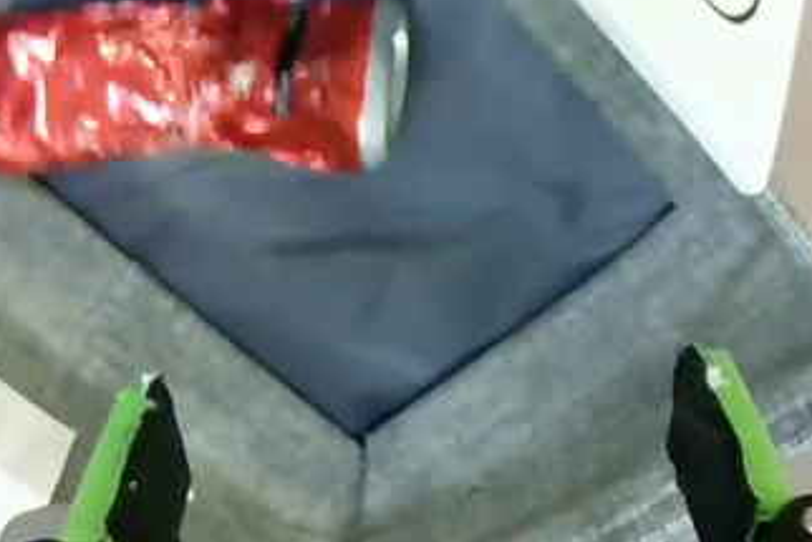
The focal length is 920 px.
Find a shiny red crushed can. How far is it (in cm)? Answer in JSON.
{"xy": [286, 74], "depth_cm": 25.0}
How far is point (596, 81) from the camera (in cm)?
28.2
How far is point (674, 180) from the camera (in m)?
0.296
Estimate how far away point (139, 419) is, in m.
0.129
